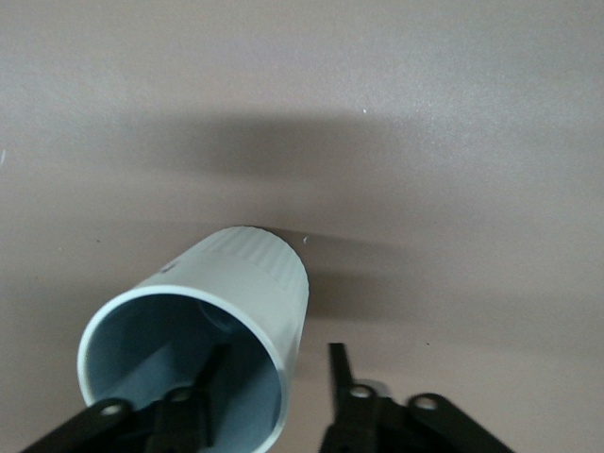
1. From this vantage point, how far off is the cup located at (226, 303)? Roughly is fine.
132 millimetres.
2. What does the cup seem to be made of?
Most likely plastic
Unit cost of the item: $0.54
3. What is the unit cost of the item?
The unit cost of the item is $0.54.
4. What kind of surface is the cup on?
It is on a plain, smooth, light greyish-beige surface.
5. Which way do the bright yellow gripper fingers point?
The gripper fingers are black, not yellow.
